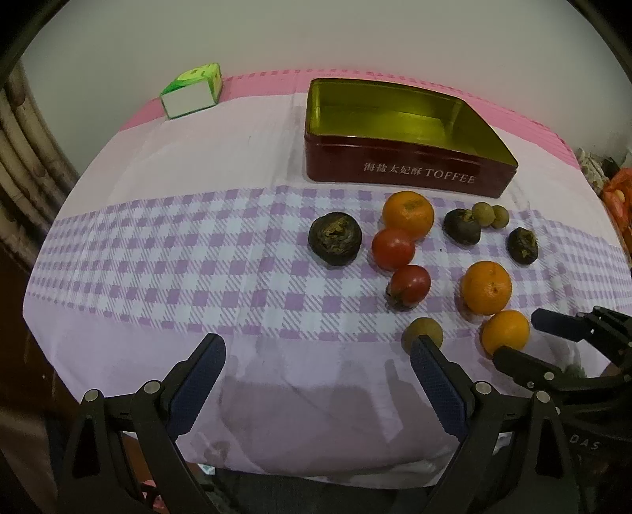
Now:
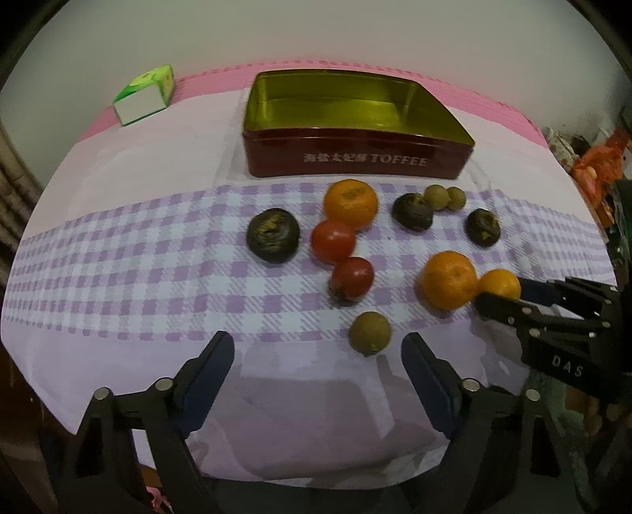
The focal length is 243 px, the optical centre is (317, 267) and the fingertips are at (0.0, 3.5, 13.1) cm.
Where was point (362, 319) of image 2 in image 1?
[417, 324]
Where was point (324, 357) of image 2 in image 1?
[378, 358]
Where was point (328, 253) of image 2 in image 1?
[388, 259]
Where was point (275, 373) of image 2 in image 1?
[329, 371]
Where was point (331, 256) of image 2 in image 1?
[391, 263]
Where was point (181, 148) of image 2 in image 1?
[234, 146]
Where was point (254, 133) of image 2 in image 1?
[317, 138]
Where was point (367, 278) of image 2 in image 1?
[424, 286]
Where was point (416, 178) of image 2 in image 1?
[463, 194]
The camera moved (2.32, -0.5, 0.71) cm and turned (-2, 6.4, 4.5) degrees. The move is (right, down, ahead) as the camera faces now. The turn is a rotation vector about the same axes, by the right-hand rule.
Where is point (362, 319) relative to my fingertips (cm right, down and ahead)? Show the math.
Match in image 1: (417, 324)
Lens distortion: too large to triangulate
Estimated depth: about 14.1 cm
Right of the camera = (x - centre x) * depth / focal length = (362 - 317) * 14.1 / 243 = 2.6 cm
Down from the camera = (y - centre y) * depth / focal length = (319 - 267) * 14.1 / 243 = 3.0 cm
Offset = (right, down, depth) - fingertips = (2.6, 3.0, 14.1) - (0.0, 3.5, 13.1) = (2.6, -0.5, 1.0) cm
Between the fingers? maybe
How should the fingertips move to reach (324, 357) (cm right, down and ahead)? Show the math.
Match in image 1: (378, 358)
Lens distortion: too large to triangulate
Estimated depth: about 14.6 cm
Right of the camera: about 0.4 cm
Down from the camera: about 5.7 cm
Offset = (right, down, depth) - fingertips = (0.4, 5.7, 14.6) - (0.0, 3.5, 13.1) = (0.4, 2.2, 1.5) cm
Between the fingers? no
